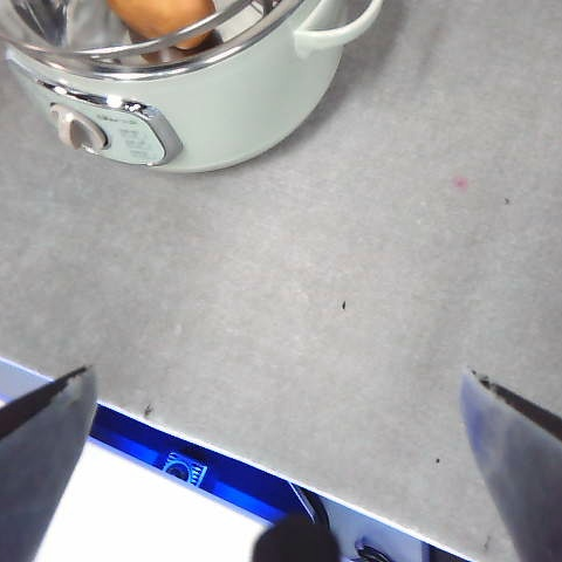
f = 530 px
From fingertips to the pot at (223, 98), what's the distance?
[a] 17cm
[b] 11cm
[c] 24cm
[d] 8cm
c
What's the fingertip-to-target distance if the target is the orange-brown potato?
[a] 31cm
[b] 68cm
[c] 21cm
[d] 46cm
a
